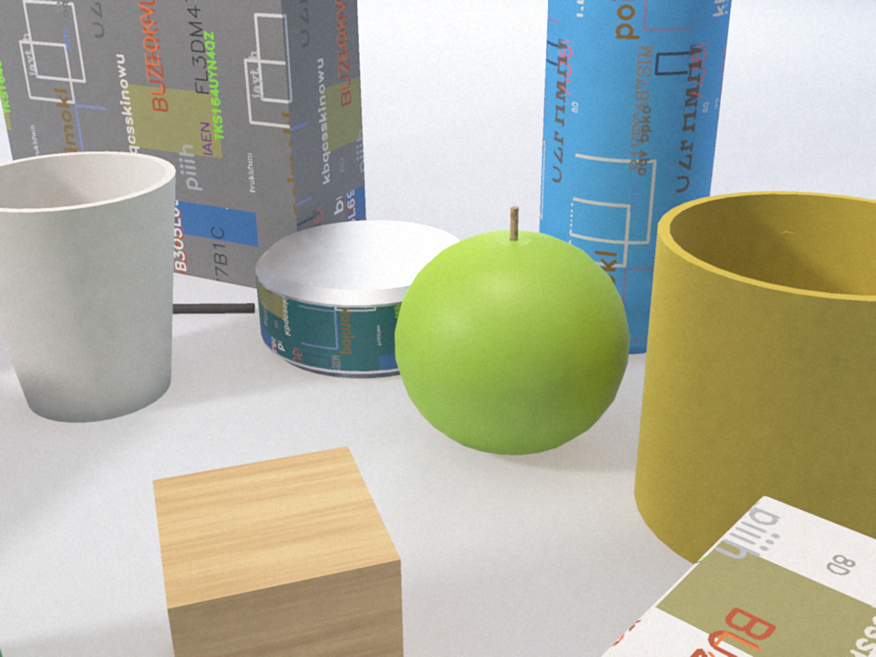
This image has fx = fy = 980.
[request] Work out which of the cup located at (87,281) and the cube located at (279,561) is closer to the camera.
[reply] cube
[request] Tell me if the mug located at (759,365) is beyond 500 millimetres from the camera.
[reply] No
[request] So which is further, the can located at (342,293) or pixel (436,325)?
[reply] can located at (342,293)
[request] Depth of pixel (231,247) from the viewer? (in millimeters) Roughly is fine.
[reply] 433
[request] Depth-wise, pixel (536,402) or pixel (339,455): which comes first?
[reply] pixel (339,455)
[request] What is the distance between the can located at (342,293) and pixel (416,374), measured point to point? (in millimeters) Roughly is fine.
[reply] 66
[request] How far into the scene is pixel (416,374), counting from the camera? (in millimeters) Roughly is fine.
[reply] 287
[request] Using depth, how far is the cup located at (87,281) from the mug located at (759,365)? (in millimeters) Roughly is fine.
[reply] 200
